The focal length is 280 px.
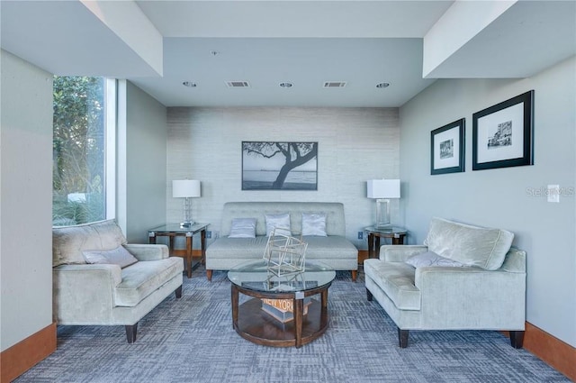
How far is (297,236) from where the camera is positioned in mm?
4418

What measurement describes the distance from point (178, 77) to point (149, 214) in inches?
80.9

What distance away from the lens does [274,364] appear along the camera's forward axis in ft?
6.68

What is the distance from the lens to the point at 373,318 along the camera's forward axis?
275 cm

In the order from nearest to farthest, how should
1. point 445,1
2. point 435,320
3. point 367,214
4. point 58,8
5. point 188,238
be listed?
point 58,8 → point 445,1 → point 435,320 → point 188,238 → point 367,214

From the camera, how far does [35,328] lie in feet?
6.68

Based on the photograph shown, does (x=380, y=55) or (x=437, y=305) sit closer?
(x=437, y=305)

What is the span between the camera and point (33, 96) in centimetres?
202

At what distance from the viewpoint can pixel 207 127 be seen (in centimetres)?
491

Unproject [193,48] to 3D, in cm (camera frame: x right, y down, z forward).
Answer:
(-94, -141, 280)

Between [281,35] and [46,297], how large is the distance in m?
2.62

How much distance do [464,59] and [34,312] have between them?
137 inches

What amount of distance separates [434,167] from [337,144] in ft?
5.52

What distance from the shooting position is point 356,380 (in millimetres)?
1874

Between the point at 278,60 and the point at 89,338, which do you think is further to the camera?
the point at 278,60

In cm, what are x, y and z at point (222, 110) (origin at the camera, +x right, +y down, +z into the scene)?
(-113, -140, 491)

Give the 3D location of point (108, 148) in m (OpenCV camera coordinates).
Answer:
(-2.30, -0.55, 3.64)

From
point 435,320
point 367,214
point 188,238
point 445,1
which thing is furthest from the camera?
point 367,214

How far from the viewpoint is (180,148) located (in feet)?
16.2

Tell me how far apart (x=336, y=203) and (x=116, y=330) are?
341 centimetres

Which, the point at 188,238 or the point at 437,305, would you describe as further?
the point at 188,238

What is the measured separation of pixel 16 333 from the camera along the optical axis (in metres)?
1.89

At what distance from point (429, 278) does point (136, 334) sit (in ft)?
8.04
